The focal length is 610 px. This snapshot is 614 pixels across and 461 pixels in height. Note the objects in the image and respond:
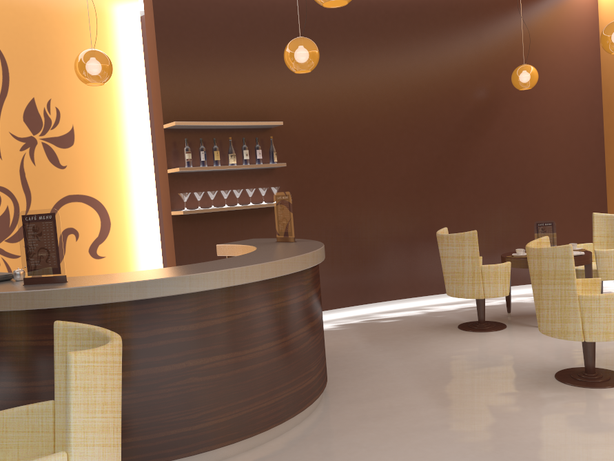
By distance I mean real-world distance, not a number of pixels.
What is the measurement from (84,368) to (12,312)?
4.57 feet

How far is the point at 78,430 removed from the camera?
2083 millimetres

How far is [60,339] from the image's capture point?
2643mm

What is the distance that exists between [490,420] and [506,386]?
66 cm

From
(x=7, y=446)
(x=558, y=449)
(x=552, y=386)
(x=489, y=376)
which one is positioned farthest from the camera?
(x=489, y=376)

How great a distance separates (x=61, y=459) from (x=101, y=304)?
1.25 metres

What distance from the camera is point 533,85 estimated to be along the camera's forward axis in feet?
23.3

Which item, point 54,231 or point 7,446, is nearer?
point 7,446

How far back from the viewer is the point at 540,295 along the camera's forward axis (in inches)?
171

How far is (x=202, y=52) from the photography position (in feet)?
20.8

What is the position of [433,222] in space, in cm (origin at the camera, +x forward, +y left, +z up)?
(762, -157, 10)

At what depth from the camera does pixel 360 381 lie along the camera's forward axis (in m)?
4.77

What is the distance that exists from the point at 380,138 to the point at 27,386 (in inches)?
203

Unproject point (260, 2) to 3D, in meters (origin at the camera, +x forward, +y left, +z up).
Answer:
(6.71, 0.52, 2.50)

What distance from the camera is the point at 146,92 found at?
682 cm

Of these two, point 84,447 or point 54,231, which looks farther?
point 54,231

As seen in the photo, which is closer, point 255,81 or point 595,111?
point 255,81

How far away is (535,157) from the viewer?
7.83 metres

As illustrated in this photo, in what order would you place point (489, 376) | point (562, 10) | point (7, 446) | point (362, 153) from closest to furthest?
point (7, 446)
point (489, 376)
point (362, 153)
point (562, 10)

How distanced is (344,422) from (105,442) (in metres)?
2.06

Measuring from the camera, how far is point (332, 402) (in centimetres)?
433

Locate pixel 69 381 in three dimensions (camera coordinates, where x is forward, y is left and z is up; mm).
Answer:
(2046, 798, -507)

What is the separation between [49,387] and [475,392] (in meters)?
2.80
